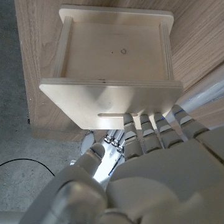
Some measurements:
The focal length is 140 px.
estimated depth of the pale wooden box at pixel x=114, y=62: 160 mm
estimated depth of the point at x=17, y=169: 814 mm
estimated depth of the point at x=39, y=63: 302 mm
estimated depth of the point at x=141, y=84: 112 mm
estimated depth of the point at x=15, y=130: 860 mm
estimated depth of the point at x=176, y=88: 112 mm
